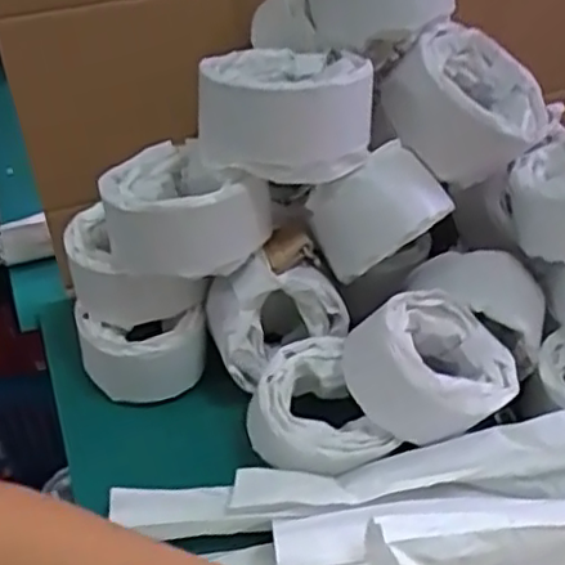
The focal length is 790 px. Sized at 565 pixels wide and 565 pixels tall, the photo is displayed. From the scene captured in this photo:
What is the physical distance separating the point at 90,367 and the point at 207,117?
188 mm

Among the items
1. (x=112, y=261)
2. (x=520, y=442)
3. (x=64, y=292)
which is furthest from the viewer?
(x=64, y=292)

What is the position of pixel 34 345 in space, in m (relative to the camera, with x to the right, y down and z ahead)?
(-0.344, 0.088, 1.095)

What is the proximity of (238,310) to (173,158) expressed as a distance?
105 mm

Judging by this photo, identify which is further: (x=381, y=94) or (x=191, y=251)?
(x=381, y=94)

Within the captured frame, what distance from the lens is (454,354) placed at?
49.9cm

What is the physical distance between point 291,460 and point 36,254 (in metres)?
0.334

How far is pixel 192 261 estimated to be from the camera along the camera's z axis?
46.7 centimetres

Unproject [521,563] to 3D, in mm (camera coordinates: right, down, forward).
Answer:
(117, 136, 371)

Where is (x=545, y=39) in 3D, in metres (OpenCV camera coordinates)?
(0.242, -0.222, 0.749)

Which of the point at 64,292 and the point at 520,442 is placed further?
the point at 64,292

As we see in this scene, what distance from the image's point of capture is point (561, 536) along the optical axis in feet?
1.202

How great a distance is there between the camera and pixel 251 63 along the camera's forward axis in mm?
489

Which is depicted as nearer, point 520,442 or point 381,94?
point 520,442

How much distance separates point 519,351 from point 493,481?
0.109 metres

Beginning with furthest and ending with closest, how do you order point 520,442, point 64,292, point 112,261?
point 64,292, point 112,261, point 520,442

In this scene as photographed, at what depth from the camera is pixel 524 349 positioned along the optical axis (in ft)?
1.671

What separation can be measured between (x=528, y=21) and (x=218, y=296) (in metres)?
0.419

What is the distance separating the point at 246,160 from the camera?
45.7 centimetres

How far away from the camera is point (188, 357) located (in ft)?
1.734

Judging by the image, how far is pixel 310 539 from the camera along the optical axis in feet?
1.336

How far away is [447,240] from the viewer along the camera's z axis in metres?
0.591

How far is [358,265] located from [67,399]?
29.7 centimetres
